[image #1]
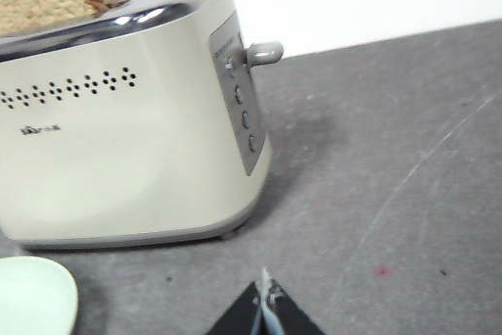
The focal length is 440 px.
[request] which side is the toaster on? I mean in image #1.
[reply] left
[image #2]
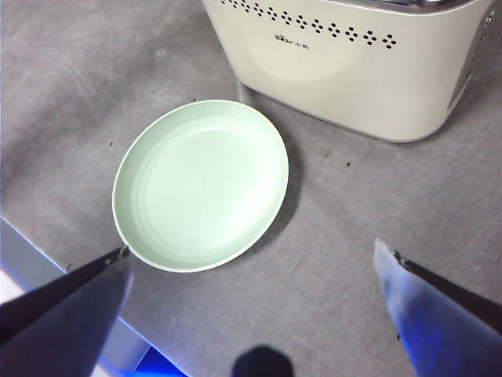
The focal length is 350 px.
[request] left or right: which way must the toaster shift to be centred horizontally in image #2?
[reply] left
